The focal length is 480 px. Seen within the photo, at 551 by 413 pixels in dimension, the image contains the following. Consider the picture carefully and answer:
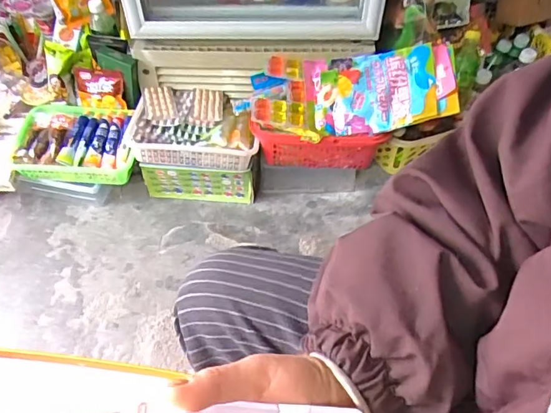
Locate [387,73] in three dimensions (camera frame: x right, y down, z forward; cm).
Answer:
(21.0, -25.2, 92.8)

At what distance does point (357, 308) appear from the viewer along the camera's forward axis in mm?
298

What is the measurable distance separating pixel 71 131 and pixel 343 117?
572 mm

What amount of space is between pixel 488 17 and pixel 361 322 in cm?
98.5

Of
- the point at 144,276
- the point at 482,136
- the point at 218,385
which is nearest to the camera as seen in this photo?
the point at 218,385

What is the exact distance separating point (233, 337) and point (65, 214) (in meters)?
0.722

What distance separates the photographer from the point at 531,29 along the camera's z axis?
1052mm

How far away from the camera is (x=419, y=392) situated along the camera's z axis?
28.7cm

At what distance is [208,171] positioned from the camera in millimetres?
992

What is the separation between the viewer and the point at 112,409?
39.2cm

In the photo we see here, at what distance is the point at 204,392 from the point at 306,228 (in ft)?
2.587

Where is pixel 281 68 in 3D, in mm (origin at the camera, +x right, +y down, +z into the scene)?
(11, -282, 985)

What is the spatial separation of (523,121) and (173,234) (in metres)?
0.811

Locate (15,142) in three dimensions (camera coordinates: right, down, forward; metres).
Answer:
(-0.567, -0.139, 1.013)

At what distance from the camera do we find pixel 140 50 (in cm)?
100.3

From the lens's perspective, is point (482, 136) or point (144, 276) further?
point (144, 276)

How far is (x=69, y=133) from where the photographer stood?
1003 millimetres

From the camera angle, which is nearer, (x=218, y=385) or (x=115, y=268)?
(x=218, y=385)

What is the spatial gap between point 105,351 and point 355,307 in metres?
0.697

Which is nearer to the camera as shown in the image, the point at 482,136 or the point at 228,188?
the point at 482,136

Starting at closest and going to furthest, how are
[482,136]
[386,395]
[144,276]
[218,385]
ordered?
[218,385]
[386,395]
[482,136]
[144,276]

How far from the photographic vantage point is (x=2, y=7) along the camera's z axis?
1114 millimetres

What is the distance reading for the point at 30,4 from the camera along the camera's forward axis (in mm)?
1111
